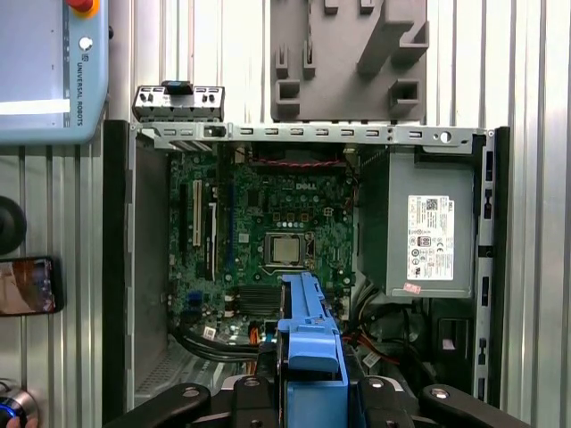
Q: Depth to the phone @ (28, 286), please. Measure in inches.
A: 19 in.
Q: How far back from the point at (147, 289) is the point at (20, 81) along the optical axis? Measure in inches.
A: 3 in.
Q: Give the range difference of the motherboard @ (276, 232) relative to the spot @ (311, 343). Measure in inches.
A: 14 in.
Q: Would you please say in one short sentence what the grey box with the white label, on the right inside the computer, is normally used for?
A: It supplies electrical power to the computer's parts.
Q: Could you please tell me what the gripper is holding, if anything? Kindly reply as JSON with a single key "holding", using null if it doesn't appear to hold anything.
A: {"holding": null}
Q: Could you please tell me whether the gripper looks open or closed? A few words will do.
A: It looks closed.
Q: I want to know how far the grey power-supply box @ (428, 232) is from the camera. Measure in inches.
A: 13 in.
